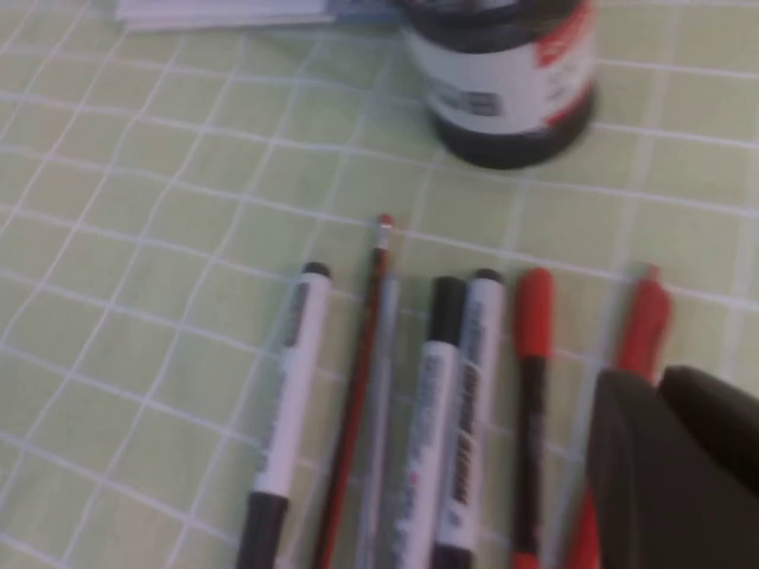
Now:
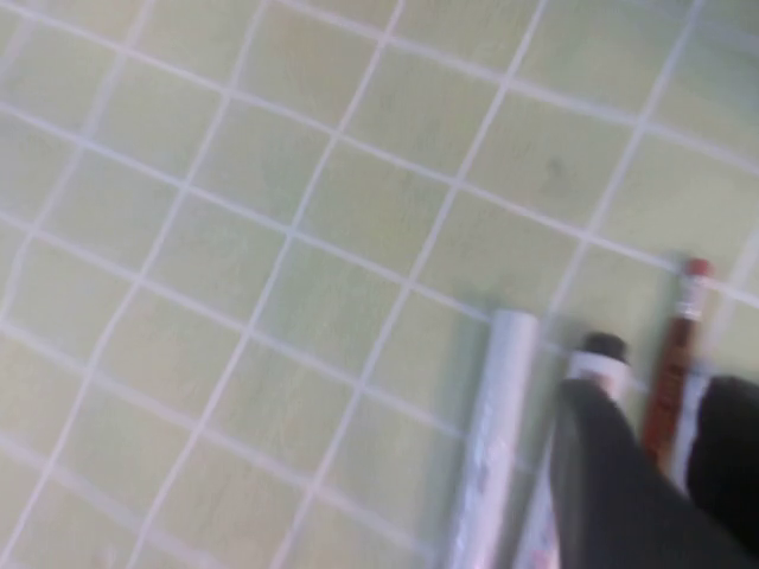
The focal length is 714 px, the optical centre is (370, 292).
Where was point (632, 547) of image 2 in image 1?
on the gripper
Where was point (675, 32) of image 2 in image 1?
[371, 89]
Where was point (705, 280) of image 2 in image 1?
[392, 228]
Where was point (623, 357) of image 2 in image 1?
[337, 277]
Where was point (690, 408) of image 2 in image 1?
on the gripper
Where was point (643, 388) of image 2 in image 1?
[354, 298]
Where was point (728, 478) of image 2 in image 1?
on the gripper
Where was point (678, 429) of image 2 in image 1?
on the gripper
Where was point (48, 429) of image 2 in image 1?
out of view
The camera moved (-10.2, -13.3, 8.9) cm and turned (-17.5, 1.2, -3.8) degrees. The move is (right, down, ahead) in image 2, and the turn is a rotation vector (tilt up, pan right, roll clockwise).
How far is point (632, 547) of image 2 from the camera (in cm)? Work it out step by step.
Match in image 1: it moves with the camera, so can't triangulate
Depth by eye ≈ 6.5 cm
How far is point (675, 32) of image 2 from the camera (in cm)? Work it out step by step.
Match in image 1: (371, 89)
Lens distortion: small
With the camera's turn undone = (371, 89) rotated by (17.5, -1.2, 3.8) degrees = (378, -178)
Shift in x = 378 − 675 = -297 px
Pixels from centre = 378 − 370 = 8 px
Depth = (focal length × move right − pixels from centre × move ahead) / shift = (714 × (-10.2) − 8 × 8.9) / (-297) = (-7282.8 − 71.2) / (-297) = -7354 / (-297) = 24.8 cm
